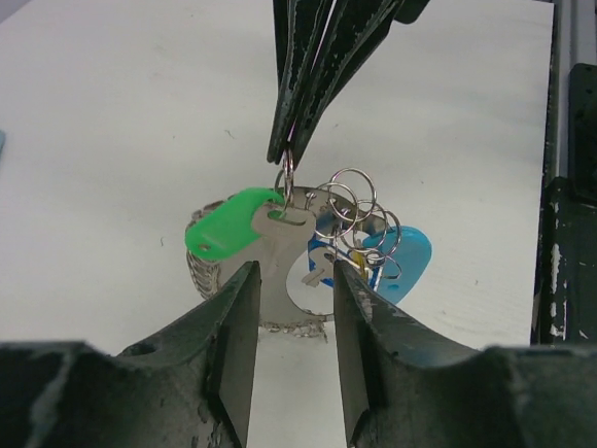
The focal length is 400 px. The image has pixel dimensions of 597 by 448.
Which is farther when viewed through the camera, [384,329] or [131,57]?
[131,57]

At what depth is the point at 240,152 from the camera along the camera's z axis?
403mm

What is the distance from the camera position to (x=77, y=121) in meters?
0.435

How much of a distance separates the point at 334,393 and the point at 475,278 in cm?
14.6

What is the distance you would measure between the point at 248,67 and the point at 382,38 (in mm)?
338

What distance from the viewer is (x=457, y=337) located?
0.982ft

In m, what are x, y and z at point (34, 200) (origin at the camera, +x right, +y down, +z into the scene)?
(-0.250, -0.023, 0.379)

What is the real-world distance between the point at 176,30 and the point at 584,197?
1.652 ft

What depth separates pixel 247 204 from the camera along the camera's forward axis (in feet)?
0.501

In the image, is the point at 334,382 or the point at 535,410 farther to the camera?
the point at 334,382

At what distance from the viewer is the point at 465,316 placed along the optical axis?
0.307 meters

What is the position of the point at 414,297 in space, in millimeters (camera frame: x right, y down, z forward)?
(91, 58, 317)

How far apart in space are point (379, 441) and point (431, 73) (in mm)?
466

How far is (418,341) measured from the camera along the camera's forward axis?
0.252 feet

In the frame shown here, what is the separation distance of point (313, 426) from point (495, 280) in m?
0.182

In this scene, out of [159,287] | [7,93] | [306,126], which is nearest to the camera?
[306,126]

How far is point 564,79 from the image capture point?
1.454ft

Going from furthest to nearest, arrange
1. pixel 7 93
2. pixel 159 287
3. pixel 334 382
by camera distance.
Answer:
pixel 7 93, pixel 159 287, pixel 334 382

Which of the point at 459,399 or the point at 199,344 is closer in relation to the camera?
the point at 459,399

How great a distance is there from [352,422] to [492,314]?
254mm

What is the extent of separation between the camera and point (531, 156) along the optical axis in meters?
0.391

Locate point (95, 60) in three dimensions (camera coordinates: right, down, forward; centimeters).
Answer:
(-25.3, -20.4, 49.3)

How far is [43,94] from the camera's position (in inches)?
18.13
